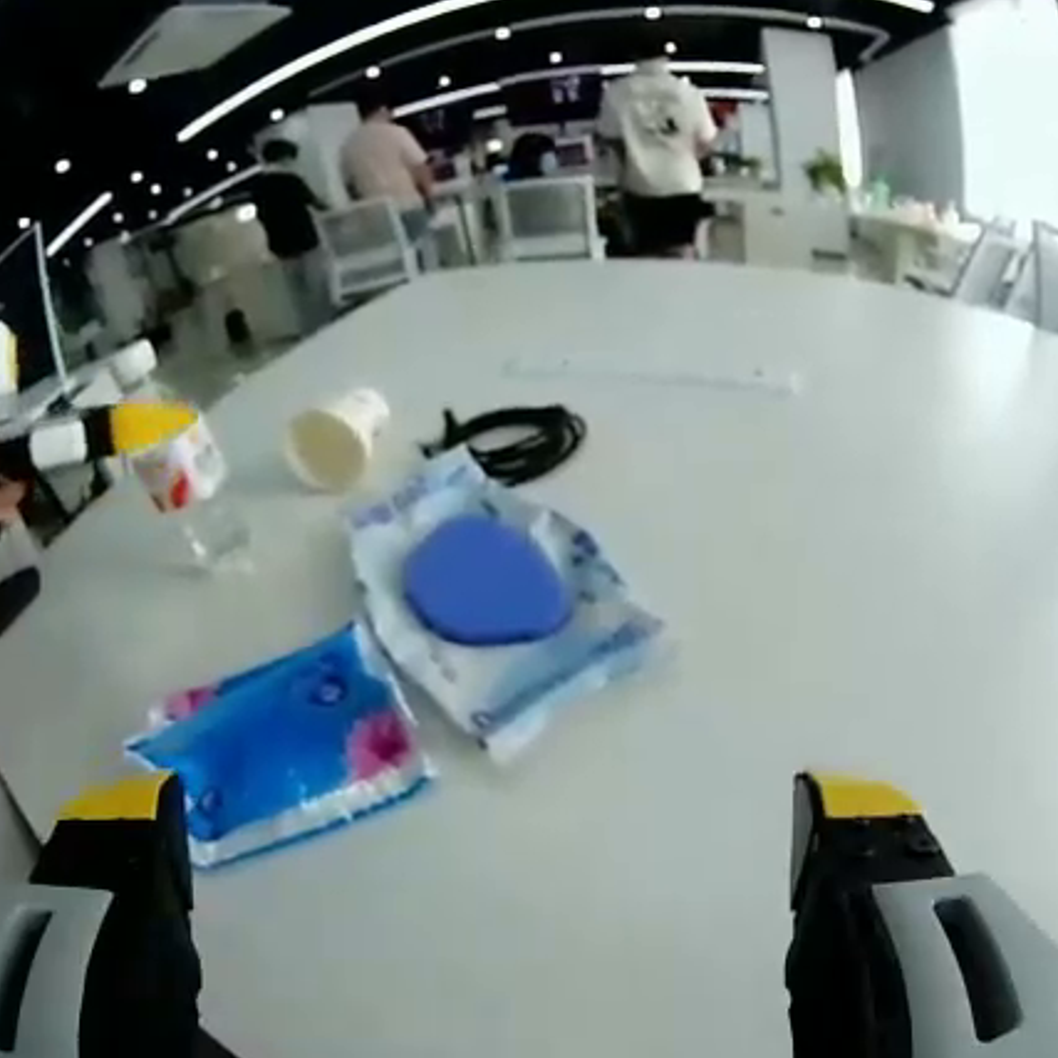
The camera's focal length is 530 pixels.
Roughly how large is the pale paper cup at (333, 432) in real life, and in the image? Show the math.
Physical size ≈ 8.6 cm
Edges: (311, 487), (352, 389)
Size in pixels = sqrt((352 - 311)^2 + (487 - 389)^2) = 106 px
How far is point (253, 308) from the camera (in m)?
4.002
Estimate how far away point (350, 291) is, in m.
2.528
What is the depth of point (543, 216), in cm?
205.8
